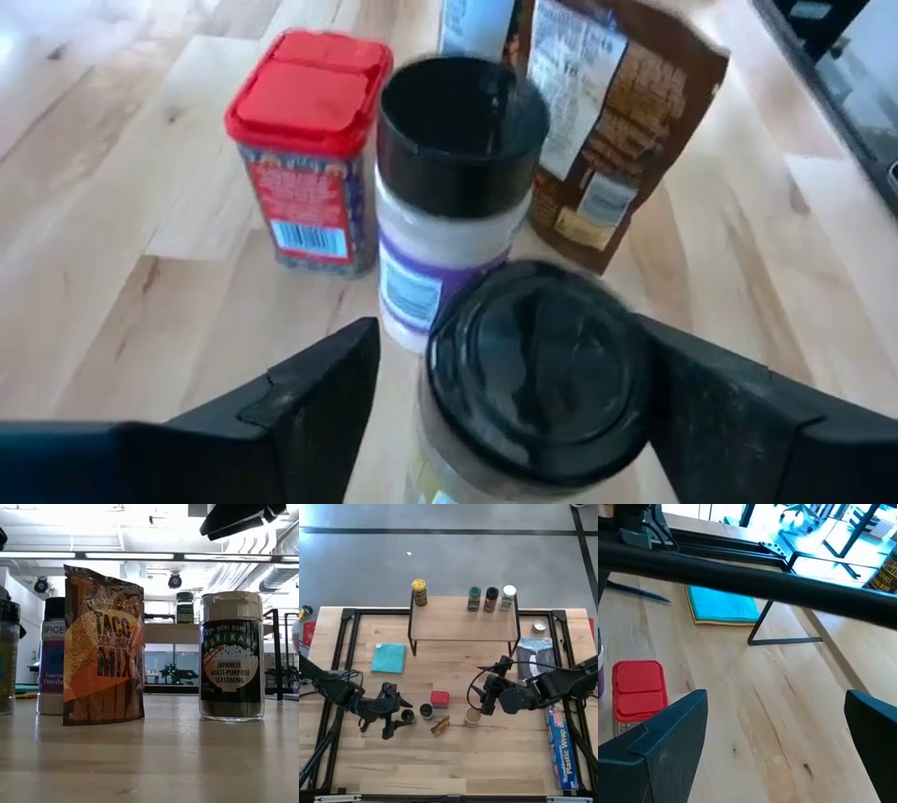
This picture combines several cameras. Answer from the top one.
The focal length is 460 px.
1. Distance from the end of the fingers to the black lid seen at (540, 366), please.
Right now, the black lid seen at (540, 366) is 26 mm from the gripper tips.
